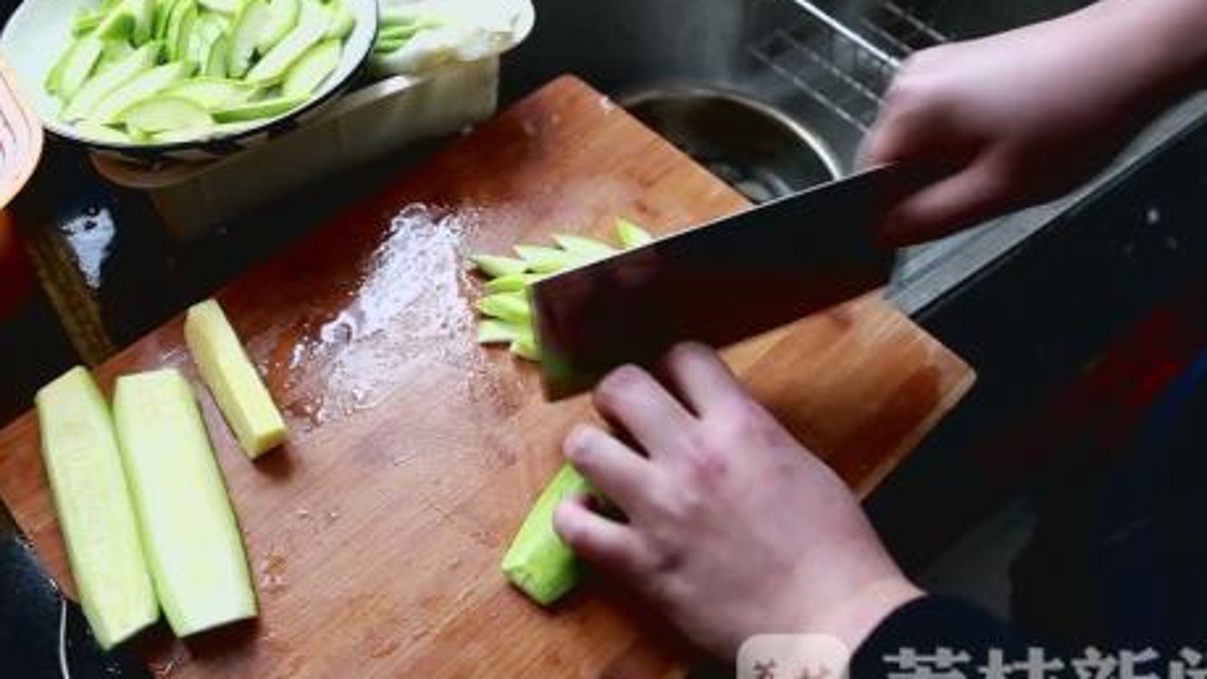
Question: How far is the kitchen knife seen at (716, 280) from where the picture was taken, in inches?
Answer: 25.7

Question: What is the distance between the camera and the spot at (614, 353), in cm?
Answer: 66.3

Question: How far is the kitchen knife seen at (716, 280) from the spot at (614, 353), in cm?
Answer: 5.9

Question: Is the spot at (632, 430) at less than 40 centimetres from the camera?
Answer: no

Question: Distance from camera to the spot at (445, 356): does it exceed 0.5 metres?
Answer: yes

